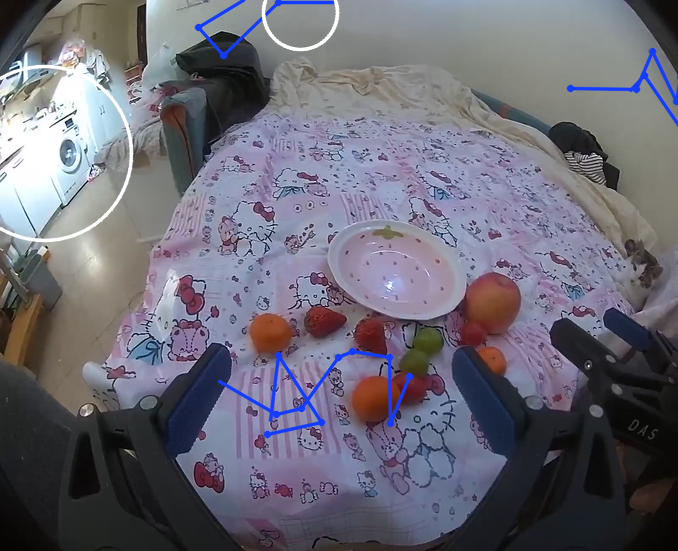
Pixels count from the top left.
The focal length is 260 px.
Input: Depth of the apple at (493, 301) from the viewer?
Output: Roughly 28.0 centimeters.
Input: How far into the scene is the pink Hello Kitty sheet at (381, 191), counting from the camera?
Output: Roughly 51.9 centimeters.
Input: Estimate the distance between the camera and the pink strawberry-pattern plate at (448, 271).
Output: Roughly 37.5 centimeters.
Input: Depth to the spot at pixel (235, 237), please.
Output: Roughly 36.3 centimeters.
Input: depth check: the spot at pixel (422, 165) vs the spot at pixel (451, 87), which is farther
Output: The spot at pixel (451, 87).
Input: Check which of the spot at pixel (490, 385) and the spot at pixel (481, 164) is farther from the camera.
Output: The spot at pixel (481, 164).
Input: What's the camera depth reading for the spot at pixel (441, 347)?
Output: Roughly 26.9 centimeters.
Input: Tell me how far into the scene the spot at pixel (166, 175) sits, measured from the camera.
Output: Roughly 69.5 centimeters.
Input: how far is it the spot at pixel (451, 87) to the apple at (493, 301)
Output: Roughly 156.9 centimeters.
